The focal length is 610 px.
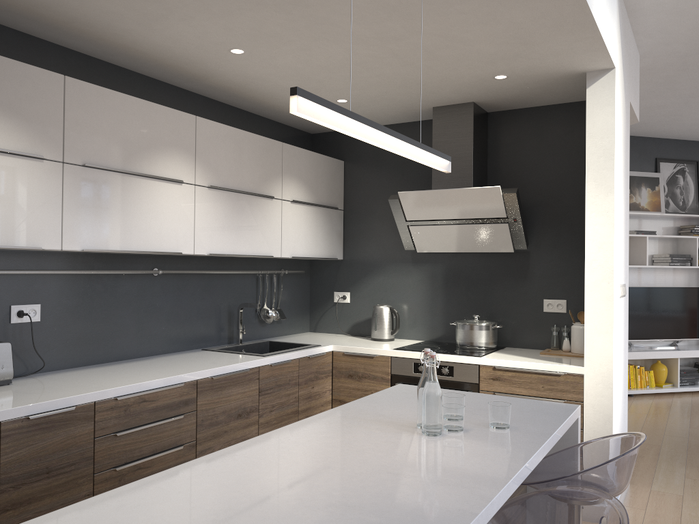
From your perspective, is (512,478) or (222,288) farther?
(222,288)

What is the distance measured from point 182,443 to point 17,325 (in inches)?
38.1

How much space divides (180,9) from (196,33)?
270mm

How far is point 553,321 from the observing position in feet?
13.2

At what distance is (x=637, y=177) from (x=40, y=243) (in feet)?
21.8

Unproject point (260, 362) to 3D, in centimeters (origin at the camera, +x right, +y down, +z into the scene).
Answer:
(-52, 59, 352)

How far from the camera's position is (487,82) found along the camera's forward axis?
3.61m

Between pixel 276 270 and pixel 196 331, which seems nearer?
pixel 196 331

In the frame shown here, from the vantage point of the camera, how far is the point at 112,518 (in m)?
1.29

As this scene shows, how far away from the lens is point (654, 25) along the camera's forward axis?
156 inches

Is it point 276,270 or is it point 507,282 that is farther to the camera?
point 276,270

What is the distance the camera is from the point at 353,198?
4828 millimetres

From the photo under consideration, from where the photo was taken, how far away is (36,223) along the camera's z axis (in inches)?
104

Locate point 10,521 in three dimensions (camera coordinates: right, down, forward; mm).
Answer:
(-1262, 967, 2254)

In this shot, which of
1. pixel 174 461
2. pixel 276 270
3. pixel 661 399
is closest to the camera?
pixel 174 461

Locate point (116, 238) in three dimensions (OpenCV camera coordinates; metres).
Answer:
(-1.15, -0.12, 2.99)

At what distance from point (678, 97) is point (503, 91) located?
2825 mm

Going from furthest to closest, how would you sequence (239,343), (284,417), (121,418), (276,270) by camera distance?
(276,270) > (239,343) > (284,417) > (121,418)

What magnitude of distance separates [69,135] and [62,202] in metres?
0.31

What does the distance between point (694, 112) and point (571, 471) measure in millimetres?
5248

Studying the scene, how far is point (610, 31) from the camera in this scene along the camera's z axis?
3.13 meters

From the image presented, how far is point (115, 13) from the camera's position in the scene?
267 cm

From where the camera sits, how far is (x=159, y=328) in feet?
11.9
